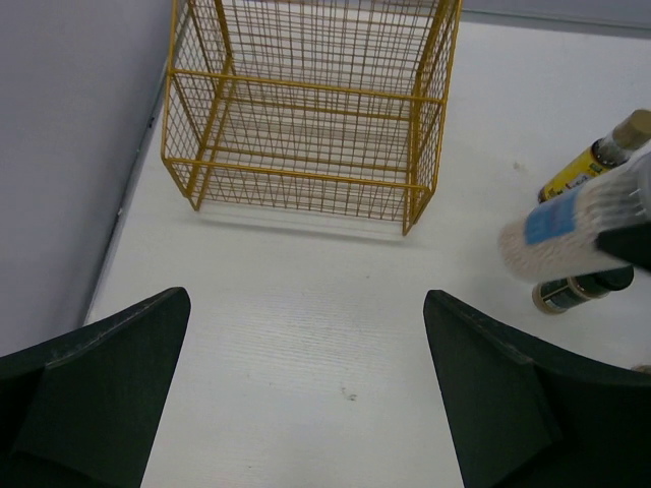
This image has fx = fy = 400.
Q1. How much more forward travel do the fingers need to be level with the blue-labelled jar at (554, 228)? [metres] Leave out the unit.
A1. 0.101

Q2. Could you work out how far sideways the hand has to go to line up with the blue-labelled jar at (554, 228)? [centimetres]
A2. right: 16.3

